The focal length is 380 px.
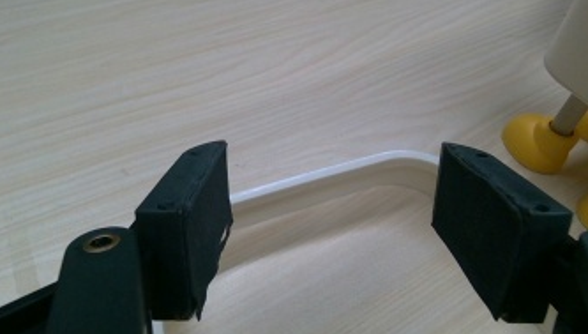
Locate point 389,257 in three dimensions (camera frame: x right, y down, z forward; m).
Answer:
(0.052, 0.049, 0.211)

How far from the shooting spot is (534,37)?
0.367 meters

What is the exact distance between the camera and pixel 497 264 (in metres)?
0.077

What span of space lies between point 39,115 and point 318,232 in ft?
0.695

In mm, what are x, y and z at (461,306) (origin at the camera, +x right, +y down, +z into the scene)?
(85, 71, 196)

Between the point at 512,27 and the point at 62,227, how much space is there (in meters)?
0.425

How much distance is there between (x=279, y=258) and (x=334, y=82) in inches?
6.24

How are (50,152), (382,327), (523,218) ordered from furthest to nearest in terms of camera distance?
(50,152) → (382,327) → (523,218)

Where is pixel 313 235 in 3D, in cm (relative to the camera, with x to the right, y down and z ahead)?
(1.1, 3.9, 21.8)

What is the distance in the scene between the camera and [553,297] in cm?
7.1

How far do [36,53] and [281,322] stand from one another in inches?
11.63

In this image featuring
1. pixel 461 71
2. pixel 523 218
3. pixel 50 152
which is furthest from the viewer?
pixel 461 71

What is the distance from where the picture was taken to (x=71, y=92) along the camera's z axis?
0.285 meters

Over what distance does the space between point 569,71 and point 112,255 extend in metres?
0.225

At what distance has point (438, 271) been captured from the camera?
207 mm

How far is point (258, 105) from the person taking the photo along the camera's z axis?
285mm

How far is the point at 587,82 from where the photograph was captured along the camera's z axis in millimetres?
187

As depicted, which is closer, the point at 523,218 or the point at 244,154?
the point at 523,218

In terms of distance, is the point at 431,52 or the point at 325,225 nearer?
the point at 325,225

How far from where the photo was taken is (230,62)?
31.7cm

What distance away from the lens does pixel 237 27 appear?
1.156 ft

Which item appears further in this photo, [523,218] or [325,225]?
[325,225]

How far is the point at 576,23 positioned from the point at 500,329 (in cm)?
15.7
